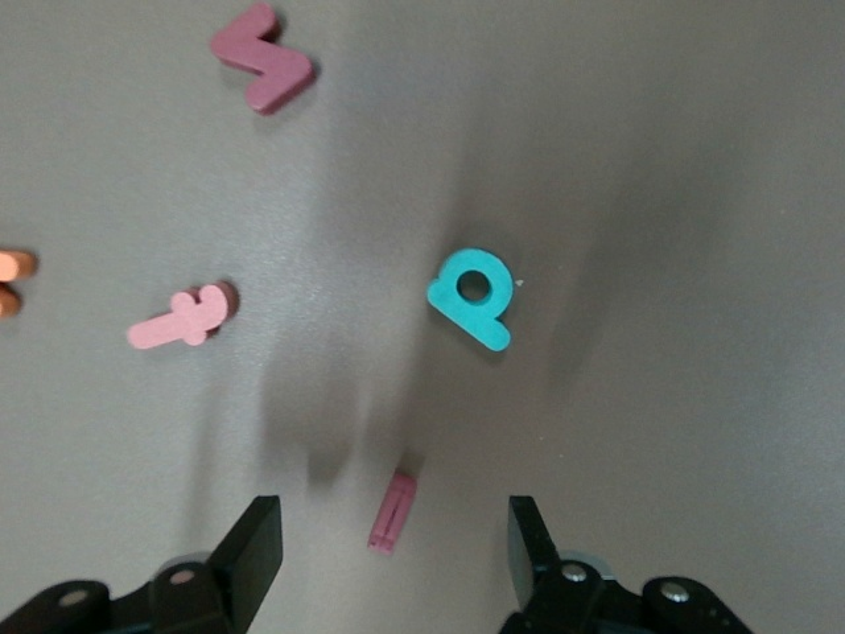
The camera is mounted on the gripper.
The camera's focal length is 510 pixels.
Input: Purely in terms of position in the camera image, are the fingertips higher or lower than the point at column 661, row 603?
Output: higher
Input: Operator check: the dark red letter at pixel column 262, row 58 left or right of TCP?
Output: left
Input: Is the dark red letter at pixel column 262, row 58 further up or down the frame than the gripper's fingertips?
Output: up
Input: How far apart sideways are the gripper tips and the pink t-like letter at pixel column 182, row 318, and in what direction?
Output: left: 67 mm
